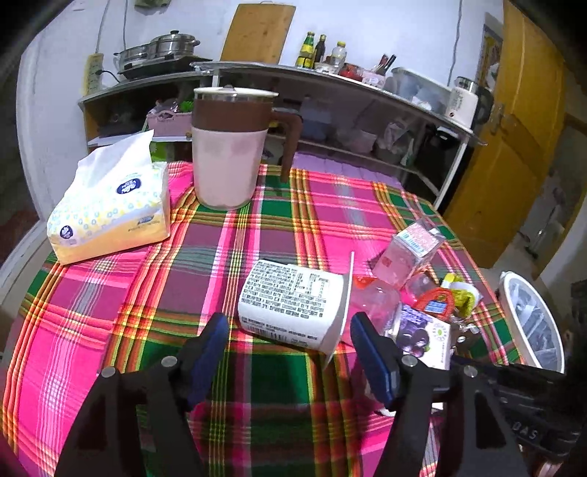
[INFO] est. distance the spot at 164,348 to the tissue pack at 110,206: 12.7 cm.
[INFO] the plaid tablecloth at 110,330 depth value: 12.1 cm.
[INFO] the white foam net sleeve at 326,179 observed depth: White foam net sleeve not visible.
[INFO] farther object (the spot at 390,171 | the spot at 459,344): The spot at 390,171.
